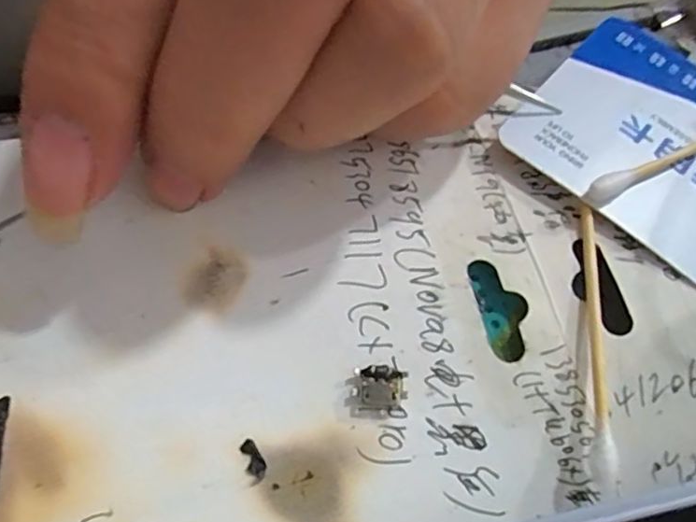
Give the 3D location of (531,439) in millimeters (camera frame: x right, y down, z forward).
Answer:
(34, 33, 103)

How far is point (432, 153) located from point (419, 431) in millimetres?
62

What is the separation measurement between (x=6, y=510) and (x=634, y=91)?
0.503ft

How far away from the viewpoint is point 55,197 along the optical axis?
0.100m

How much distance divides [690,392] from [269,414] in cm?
8.1

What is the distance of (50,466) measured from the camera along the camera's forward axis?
9.9 cm

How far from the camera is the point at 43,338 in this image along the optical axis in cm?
10.9

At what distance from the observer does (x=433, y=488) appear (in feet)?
0.325

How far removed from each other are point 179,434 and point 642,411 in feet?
0.283

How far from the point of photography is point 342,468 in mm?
100

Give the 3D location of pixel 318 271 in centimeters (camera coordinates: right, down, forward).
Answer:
(-0.6, 0.3, 11.7)

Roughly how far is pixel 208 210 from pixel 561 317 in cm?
7.4

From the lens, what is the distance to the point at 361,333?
0.111 metres

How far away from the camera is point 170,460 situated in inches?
3.96

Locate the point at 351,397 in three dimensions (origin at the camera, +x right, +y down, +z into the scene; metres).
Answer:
(0.001, 0.025, 0.105)

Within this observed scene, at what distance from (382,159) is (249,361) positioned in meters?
0.053

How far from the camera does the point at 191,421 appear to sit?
104 millimetres

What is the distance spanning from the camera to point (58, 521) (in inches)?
3.74
